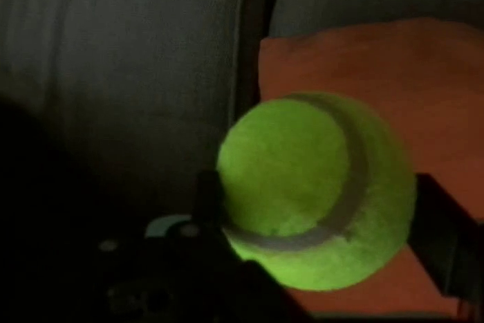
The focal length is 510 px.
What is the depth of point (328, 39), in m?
0.374
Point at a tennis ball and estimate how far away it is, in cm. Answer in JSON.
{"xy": [313, 167], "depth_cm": 14.3}
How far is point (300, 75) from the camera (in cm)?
36.4
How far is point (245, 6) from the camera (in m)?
0.521
